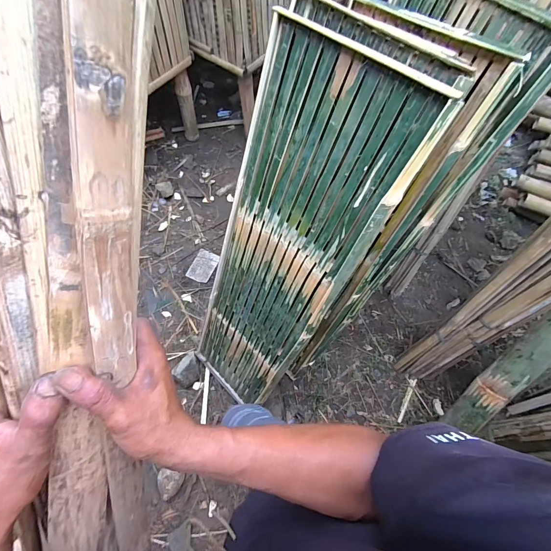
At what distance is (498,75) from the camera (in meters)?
0.551

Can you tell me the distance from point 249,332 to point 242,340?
67 mm

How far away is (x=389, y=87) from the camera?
521mm

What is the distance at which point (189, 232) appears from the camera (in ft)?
5.778

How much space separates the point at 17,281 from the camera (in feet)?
0.653

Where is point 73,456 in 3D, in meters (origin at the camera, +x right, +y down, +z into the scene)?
(-0.166, 0.149, 0.251)

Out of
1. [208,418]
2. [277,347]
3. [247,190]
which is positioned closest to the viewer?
[247,190]

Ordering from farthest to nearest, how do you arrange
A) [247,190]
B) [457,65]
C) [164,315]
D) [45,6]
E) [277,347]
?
[164,315], [277,347], [247,190], [457,65], [45,6]

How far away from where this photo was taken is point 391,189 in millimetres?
561

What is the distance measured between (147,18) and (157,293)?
59.69 inches

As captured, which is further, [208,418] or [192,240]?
[192,240]

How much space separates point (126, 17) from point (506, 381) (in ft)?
4.186

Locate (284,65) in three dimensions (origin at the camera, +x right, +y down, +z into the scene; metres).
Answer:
(0.019, -0.424, 0.613)

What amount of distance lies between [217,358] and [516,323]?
1124 mm

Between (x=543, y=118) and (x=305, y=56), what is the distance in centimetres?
228.6

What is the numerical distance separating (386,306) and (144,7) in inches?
61.04

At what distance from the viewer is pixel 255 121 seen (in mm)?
701

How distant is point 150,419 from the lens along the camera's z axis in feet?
0.811

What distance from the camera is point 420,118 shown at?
509mm

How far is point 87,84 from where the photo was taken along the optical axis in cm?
15.5

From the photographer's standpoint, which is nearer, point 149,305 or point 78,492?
point 78,492

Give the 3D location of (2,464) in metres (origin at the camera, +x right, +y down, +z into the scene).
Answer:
(-0.186, 0.129, 0.209)

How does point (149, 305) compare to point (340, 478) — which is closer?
point (340, 478)
